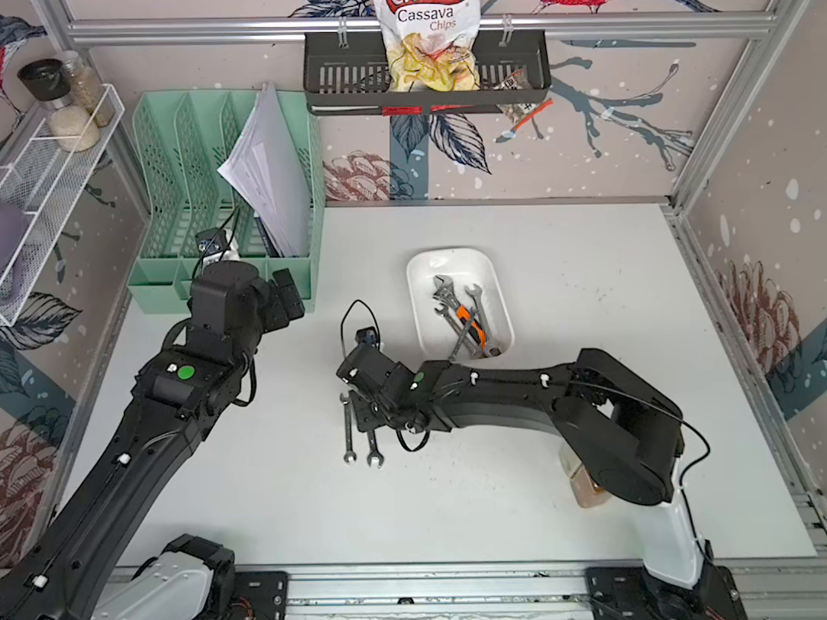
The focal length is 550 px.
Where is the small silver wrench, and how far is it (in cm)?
(349, 456), 87.7 cm
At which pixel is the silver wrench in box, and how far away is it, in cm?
(463, 331), 101.4 cm
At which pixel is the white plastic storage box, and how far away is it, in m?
(462, 308), 1.039 m
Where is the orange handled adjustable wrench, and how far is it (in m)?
(444, 290), 1.070 m
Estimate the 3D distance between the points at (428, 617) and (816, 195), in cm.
89.3
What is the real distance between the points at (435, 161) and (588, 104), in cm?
33.2
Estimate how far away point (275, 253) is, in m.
1.040
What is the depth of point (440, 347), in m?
1.017
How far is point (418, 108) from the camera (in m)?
0.926
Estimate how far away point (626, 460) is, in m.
0.496
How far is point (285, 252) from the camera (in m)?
1.048
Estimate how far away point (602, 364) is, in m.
0.537
